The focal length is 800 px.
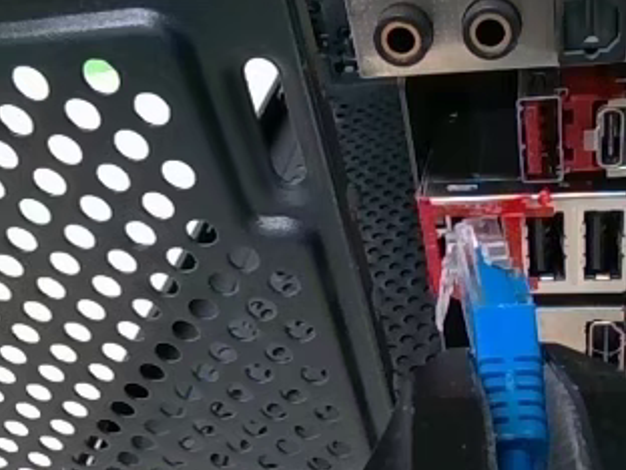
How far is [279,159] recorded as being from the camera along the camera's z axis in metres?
0.120

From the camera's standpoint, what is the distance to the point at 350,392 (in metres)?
0.143

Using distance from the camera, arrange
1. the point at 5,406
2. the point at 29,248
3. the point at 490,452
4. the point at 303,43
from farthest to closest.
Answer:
the point at 5,406 → the point at 29,248 → the point at 303,43 → the point at 490,452

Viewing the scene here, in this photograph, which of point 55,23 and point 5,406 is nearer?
point 55,23

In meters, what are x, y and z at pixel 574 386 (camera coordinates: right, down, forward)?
(0.026, 0.015, 0.074)

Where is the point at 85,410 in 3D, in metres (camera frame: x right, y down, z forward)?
(-0.044, 0.035, 0.160)

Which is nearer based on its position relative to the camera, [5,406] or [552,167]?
[552,167]

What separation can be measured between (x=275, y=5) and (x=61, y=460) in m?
0.116

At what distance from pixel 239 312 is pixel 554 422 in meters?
0.068

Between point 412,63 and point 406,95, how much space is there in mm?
16

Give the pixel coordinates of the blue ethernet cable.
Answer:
(496,332)

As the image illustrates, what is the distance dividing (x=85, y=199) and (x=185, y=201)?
0.016 meters

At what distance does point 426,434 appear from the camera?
70 mm

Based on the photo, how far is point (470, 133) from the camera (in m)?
0.126

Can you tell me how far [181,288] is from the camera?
132 millimetres

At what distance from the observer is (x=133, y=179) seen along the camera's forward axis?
0.120m

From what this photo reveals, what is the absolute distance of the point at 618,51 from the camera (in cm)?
9.6

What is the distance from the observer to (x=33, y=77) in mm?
113
